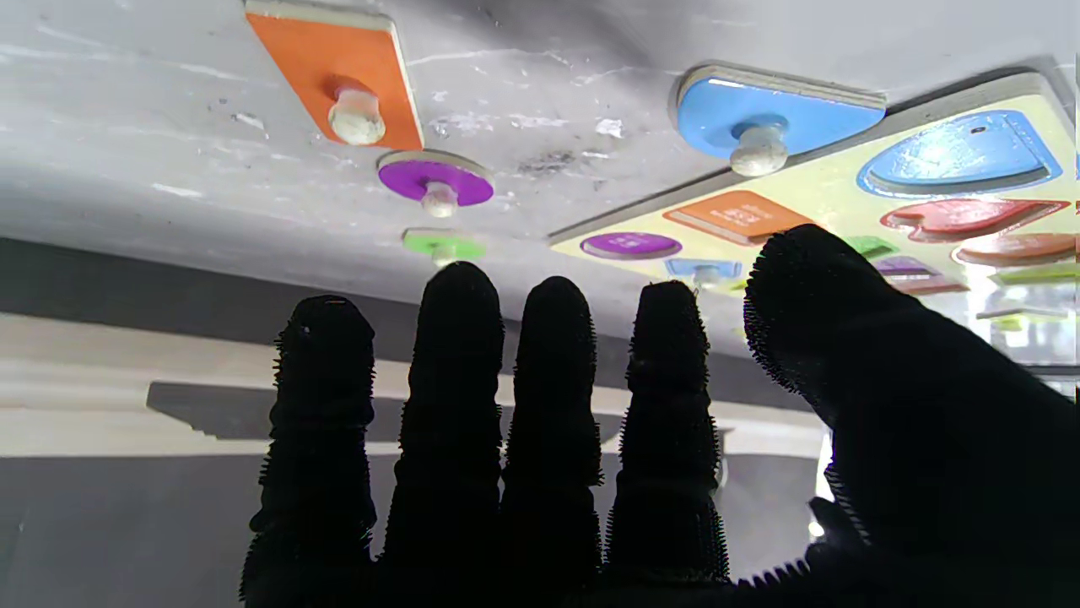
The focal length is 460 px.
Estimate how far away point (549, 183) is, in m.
0.17
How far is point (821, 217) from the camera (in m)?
0.17
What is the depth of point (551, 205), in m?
0.20
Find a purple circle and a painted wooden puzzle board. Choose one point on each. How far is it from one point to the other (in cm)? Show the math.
Purple circle: at (407, 176), depth ≈ 16.8 cm
Painted wooden puzzle board: at (841, 187), depth ≈ 14.8 cm
Gap in the image plane ≈ 14.5 cm
Depth gap = 16.8 − 14.8 = 2.0 cm
Total distance = √(gap in the image plane² + depth gap²) = √(14.5² + 2.0²) = 14.6 cm
